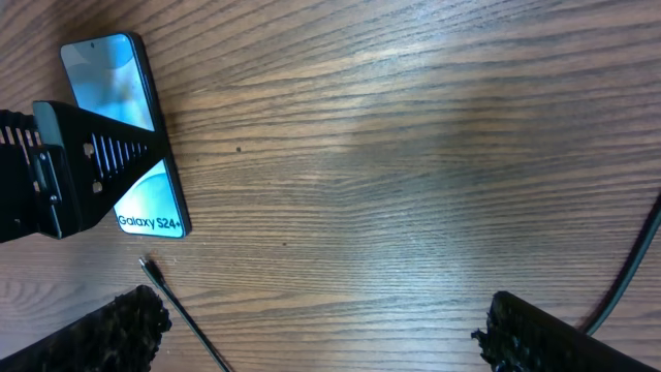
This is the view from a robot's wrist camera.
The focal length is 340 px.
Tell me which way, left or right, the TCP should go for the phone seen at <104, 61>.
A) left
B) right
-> A
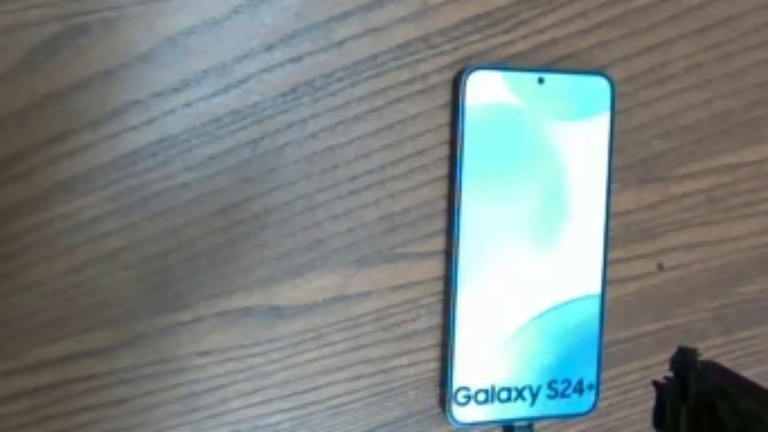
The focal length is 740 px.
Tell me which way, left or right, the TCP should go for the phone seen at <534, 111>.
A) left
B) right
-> B
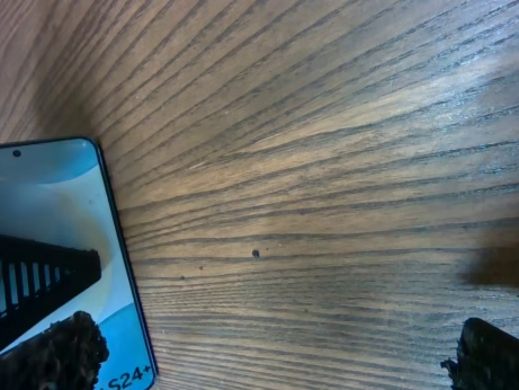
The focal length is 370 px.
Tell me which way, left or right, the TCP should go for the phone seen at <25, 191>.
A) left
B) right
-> A
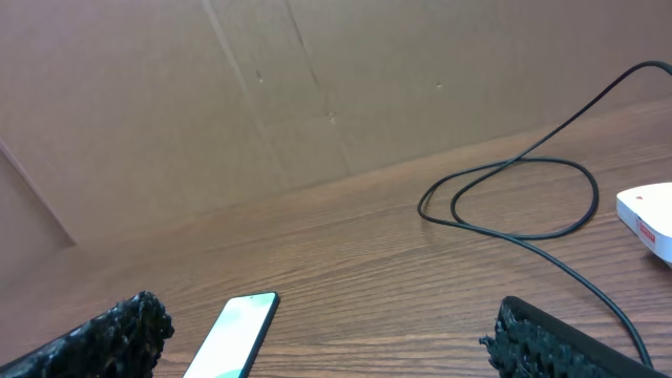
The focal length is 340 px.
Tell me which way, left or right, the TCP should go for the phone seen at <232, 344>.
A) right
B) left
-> B
